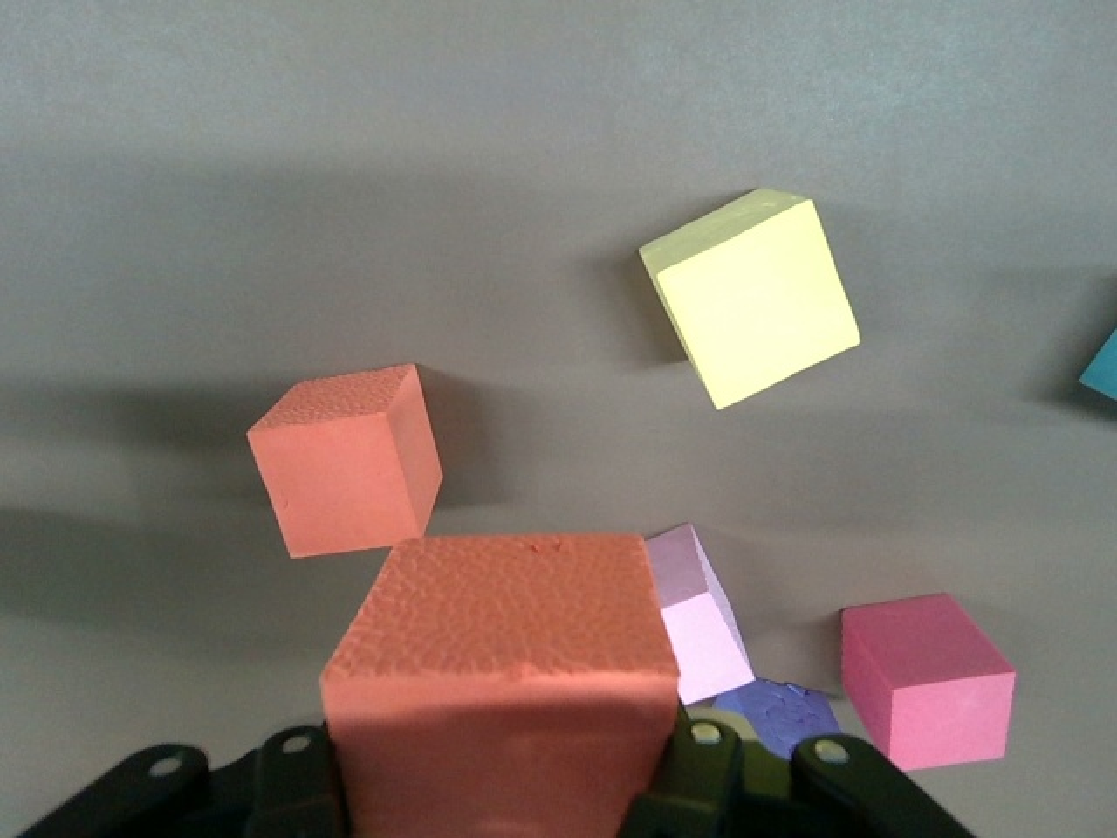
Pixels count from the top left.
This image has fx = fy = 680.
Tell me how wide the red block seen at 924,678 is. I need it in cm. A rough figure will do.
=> approximately 9 centimetres
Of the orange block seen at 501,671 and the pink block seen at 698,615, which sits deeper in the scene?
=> the pink block
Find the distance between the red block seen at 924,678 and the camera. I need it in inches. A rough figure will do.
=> approximately 13 inches
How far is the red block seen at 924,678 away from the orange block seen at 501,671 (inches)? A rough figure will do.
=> approximately 12 inches
